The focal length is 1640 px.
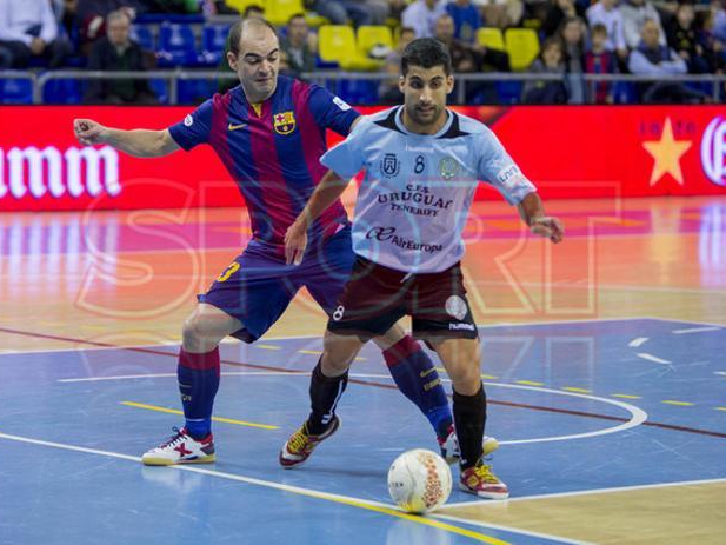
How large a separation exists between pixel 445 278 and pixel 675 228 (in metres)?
14.6

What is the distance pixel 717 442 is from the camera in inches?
345

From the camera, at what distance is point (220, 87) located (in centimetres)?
2268

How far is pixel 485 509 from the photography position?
7.28m

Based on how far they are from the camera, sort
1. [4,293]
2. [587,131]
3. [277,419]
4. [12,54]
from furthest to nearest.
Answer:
1. [587,131]
2. [12,54]
3. [4,293]
4. [277,419]

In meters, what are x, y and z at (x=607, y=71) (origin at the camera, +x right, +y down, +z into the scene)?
(4.04, -3.32, 27.04)

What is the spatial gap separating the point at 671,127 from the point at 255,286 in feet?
63.7

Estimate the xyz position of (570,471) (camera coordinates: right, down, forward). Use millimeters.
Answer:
(1013, 973, 8013)

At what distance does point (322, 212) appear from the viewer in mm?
8218

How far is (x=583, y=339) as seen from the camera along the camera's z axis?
41.8 feet

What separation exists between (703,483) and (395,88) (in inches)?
676

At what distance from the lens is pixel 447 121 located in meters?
7.67

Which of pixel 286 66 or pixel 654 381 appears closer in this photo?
pixel 654 381

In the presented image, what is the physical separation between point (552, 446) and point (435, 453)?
3.35 feet

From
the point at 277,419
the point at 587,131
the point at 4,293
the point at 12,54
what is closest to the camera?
the point at 277,419

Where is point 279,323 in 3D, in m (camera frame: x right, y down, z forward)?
(-0.70, 0.42, 13.68)

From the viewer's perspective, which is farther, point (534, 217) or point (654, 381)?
point (654, 381)

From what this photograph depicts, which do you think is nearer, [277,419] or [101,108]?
[277,419]

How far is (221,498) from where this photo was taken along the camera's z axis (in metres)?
7.38

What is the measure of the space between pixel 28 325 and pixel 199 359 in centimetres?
525

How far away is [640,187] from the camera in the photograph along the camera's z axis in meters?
27.0

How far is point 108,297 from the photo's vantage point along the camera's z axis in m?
14.8

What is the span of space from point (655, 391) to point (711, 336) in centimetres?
270
